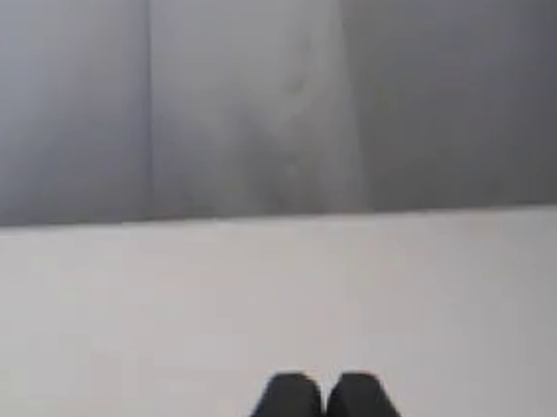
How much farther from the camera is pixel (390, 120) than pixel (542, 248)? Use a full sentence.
Behind pixel (542, 248), at a greater camera distance, sits pixel (390, 120), by 7.8 in.

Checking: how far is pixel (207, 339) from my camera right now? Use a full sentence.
The distance between the camera and pixel (207, 339) comes out to 22.5 in.

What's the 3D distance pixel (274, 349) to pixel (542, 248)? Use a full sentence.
Between pixel (274, 349) and pixel (542, 248), the distance is 8.6 in.

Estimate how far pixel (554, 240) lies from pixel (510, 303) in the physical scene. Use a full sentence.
A straight line from pixel (510, 303) to pixel (554, 240) would be 4.0 in long.

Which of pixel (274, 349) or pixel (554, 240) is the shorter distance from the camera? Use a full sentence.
Weighing pixel (274, 349) against pixel (554, 240) for camera distance, the nearer is pixel (274, 349).

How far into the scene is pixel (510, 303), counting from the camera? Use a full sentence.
The image puts pixel (510, 303) at a depth of 23.5 in.

